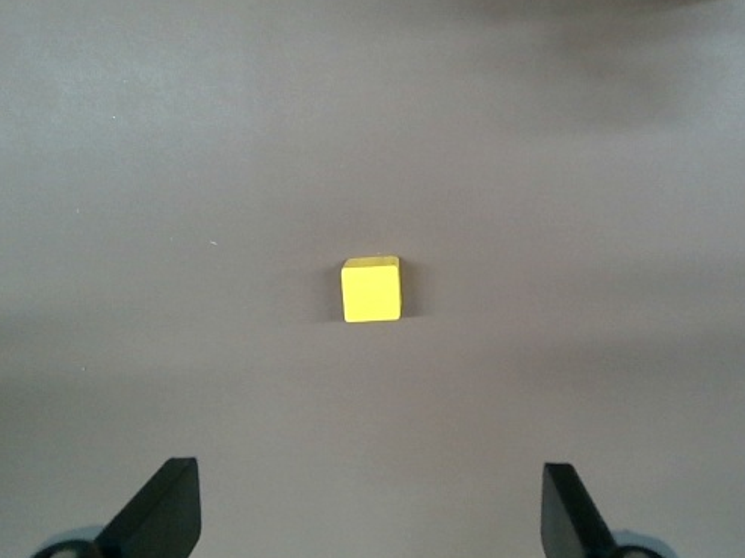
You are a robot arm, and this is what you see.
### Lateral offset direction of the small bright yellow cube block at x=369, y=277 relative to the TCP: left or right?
left

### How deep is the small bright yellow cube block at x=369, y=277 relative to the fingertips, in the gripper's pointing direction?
35.1cm

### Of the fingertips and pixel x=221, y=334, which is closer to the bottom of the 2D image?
the fingertips

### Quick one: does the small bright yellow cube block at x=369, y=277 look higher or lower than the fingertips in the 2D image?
higher

